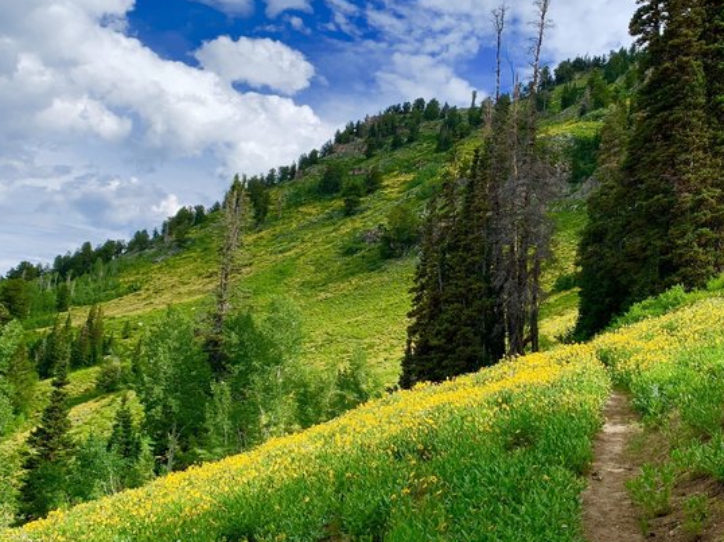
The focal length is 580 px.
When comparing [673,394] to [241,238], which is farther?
[241,238]

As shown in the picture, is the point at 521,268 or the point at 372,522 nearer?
the point at 372,522

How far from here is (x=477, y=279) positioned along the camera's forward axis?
42.7 meters

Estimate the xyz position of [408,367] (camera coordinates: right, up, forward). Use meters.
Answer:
(3.96, -8.01, 47.51)

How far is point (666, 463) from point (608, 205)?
3405 centimetres

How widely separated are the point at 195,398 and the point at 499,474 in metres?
45.7

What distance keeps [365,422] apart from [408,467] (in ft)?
21.8

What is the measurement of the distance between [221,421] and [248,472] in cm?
3562

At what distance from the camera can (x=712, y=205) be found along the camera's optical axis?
81.9ft

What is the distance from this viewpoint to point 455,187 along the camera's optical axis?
51186 mm

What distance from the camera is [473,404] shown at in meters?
12.2

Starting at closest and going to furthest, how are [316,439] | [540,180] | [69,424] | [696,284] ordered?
[316,439], [696,284], [540,180], [69,424]

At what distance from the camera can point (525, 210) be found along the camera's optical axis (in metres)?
30.8

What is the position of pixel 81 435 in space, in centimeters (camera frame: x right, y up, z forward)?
(-3358, -1987, 7296)

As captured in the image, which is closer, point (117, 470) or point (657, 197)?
point (657, 197)

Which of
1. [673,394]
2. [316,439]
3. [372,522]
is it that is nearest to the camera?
[372,522]

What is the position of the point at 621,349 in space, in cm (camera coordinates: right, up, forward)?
(710, -214, 1522)

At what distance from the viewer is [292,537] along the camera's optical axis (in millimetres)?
7457

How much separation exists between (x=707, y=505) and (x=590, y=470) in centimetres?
202

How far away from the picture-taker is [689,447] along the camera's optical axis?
7.40 meters

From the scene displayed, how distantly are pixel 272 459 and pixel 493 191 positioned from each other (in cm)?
3094

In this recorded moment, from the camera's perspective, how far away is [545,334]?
5105 cm

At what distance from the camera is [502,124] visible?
37.6m
